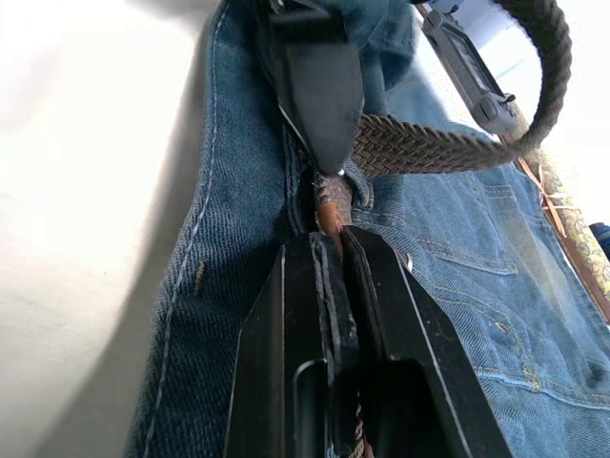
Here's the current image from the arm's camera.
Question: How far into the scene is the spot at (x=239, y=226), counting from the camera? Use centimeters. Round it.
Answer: Approx. 11 centimeters

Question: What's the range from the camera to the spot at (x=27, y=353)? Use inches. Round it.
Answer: Approx. 3 inches

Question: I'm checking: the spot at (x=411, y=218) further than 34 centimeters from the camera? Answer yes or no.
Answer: No

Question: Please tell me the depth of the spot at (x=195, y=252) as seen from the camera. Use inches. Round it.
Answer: Approx. 4 inches

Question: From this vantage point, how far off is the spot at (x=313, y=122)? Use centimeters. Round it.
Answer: Approx. 11 centimeters

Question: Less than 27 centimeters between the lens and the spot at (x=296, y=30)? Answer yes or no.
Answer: Yes

